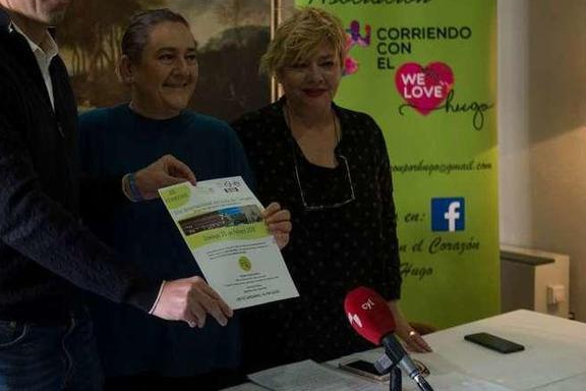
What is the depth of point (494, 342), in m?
1.920
